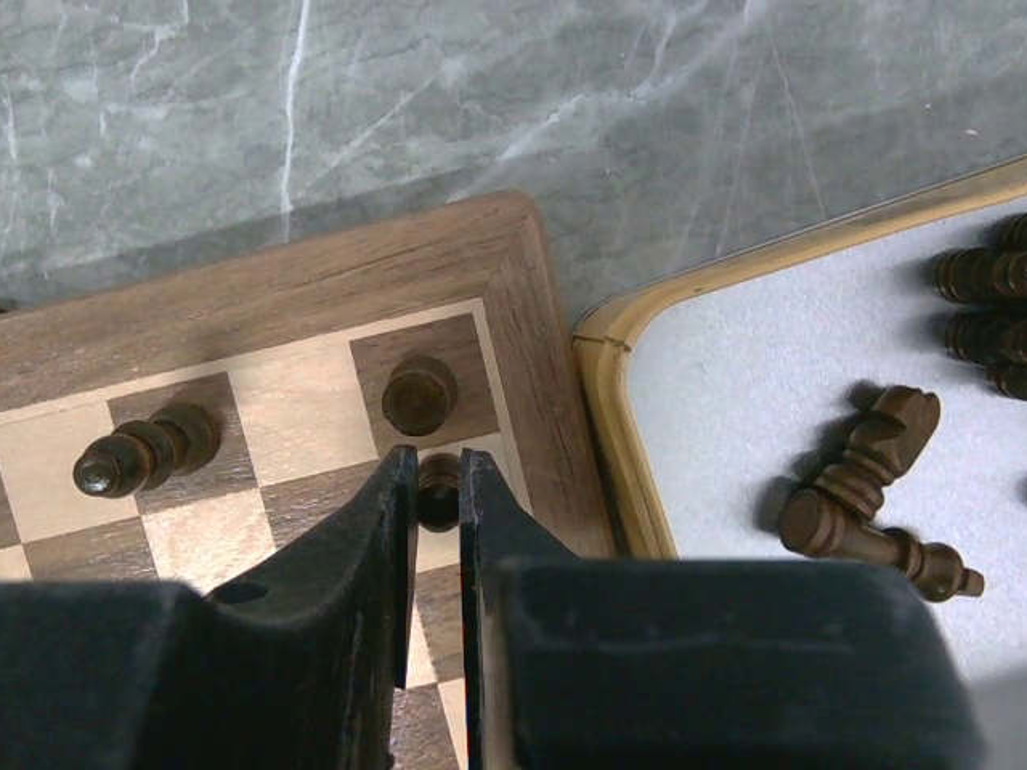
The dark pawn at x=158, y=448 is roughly 1.4cm across.
